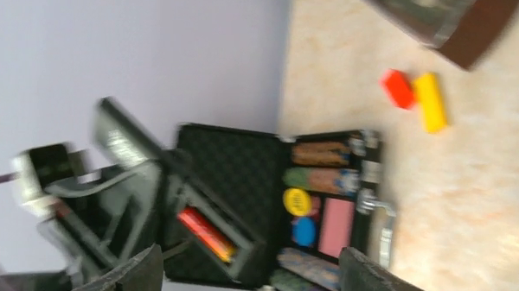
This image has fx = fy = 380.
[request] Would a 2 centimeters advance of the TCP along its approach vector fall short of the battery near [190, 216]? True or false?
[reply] true
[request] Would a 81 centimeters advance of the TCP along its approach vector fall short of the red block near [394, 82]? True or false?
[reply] false
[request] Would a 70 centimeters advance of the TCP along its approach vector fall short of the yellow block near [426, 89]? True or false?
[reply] false
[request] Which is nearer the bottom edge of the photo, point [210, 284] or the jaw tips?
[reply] point [210, 284]
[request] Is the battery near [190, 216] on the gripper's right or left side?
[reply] left
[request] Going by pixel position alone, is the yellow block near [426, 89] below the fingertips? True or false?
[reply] false
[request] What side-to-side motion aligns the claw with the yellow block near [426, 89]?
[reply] right 21.2 centimeters
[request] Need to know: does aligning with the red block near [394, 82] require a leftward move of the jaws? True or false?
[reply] false
